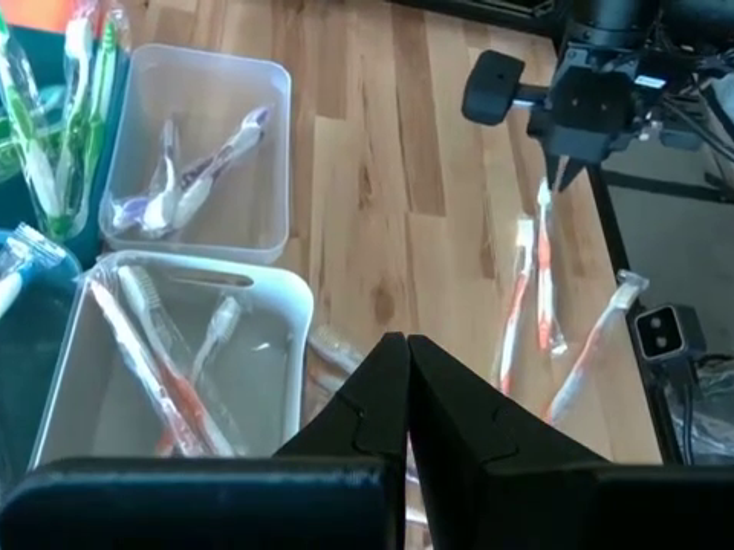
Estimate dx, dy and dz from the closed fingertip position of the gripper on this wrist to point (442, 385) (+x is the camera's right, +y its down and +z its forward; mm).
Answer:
(4, -2, -30)

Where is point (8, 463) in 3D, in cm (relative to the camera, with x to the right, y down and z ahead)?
(-21.7, 11.4, 29.2)

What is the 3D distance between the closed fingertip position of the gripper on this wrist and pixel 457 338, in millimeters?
330

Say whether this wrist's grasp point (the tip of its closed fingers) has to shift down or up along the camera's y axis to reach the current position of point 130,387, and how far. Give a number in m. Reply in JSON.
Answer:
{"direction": "down", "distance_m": 0.058}

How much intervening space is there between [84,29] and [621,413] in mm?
543

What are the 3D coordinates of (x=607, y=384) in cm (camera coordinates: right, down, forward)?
(21.8, 9.9, 44.9)

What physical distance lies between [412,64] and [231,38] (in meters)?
0.200

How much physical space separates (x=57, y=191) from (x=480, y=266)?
1.153 ft

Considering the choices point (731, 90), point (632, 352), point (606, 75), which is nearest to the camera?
point (606, 75)

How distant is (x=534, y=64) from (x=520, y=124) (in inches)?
4.44

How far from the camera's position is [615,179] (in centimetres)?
179.1

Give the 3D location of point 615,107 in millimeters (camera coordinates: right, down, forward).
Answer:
(170, -115, 340)

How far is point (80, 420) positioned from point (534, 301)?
1.242ft

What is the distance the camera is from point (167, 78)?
16.67 inches

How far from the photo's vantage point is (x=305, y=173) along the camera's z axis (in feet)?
1.521

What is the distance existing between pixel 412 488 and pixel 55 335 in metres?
0.275

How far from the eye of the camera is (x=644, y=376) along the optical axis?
461 mm

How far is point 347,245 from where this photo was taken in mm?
441

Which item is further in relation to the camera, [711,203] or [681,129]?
[711,203]

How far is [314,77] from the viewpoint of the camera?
1.703 feet

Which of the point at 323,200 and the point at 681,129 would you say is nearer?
the point at 681,129

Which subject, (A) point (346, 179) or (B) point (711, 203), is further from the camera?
(B) point (711, 203)

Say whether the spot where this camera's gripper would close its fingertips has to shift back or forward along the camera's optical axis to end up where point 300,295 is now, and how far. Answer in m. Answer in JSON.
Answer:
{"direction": "forward", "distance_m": 0.217}

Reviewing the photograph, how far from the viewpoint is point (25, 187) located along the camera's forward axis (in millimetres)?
341

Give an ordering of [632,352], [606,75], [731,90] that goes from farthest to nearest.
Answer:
[731,90] > [632,352] > [606,75]

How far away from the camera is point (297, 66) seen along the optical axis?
1.708 feet

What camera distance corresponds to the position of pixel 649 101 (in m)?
0.362
